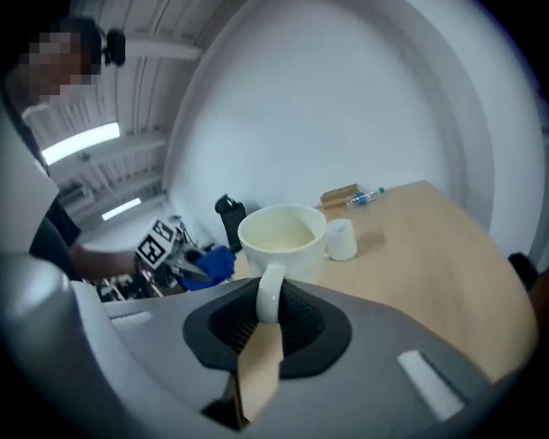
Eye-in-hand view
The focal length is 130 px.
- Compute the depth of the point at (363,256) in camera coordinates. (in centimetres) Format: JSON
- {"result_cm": 30.9}
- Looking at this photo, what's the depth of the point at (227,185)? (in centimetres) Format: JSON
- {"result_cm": 142.1}
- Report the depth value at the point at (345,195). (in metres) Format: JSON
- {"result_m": 0.697}
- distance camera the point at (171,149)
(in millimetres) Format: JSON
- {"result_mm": 1916}
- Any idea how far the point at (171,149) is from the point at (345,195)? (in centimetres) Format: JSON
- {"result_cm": 287.6}
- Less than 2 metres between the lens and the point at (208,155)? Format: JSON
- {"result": true}
